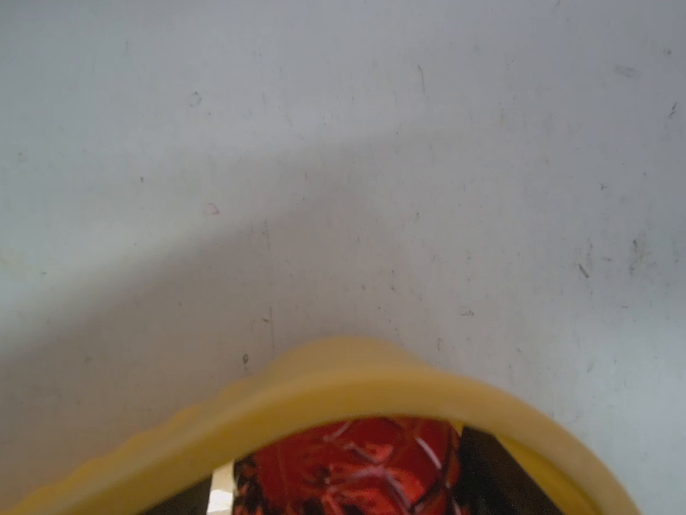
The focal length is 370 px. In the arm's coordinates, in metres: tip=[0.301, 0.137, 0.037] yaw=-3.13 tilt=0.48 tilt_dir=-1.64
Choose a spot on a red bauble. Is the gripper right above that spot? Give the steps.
Red bauble: at (355, 480)
Spot straight below the gripper: (319, 445)
Gap right in the picture ≈ 0.005 m
Gap up in the picture ≈ 0.005 m, after correcting for the viewing angle (in raw pixels, the point is below the landing spot)
Picture right, in the arm's axes = (cos(yaw), sin(yaw)) = (cos(-3.13), sin(-3.13)) = (-1.000, -0.012)
Picture up, in the arm's axes = (-sin(yaw), cos(yaw)) = (0.012, -1.000)
Move = gap right * picture right + gap up * picture up = 0.005 * (-1.000, -0.012) + 0.005 * (0.012, -1.000) = (-0.005, -0.005) m
New position = tip + move = (0.301, 0.137) + (-0.005, -0.005) = (0.296, 0.132) m
Length of the move = sqrt((-0.005)^2 + (-0.005)^2) = 0.007 m
Lined up (within 0.02 m)? 0.007 < 0.02, so yes
